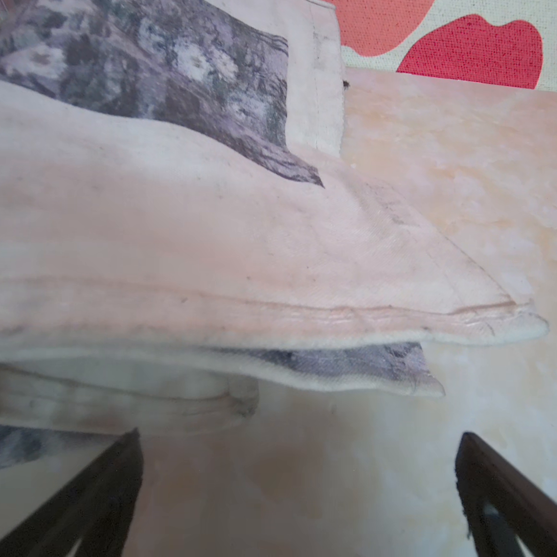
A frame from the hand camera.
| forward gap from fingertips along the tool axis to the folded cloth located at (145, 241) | 1.8 centimetres |
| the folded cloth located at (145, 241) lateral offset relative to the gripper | left by 4.2 centimetres |
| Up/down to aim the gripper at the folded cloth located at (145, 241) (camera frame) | up |
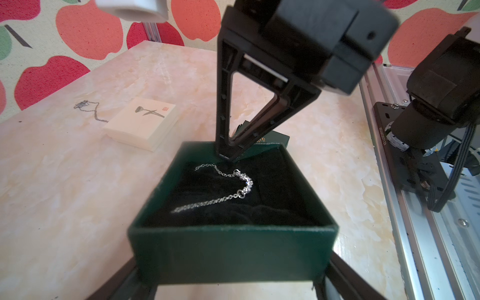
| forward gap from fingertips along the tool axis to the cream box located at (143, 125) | 20.6 centimetres |
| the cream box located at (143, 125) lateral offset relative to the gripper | left by 15.8 centimetres |
